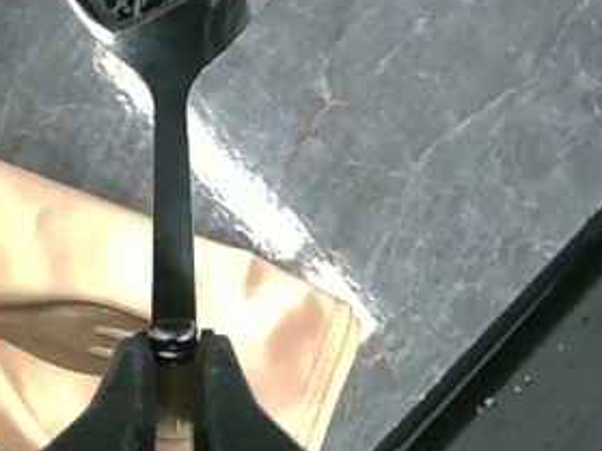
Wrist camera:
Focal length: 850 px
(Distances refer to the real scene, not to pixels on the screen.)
| range pixel (333, 331) to pixel (596, 242) | 14.0 centimeters |
| distance camera to pixel (400, 72) | 32.6 centimeters |
| camera-nearest of pixel (223, 426) and pixel (596, 242) | pixel (223, 426) |
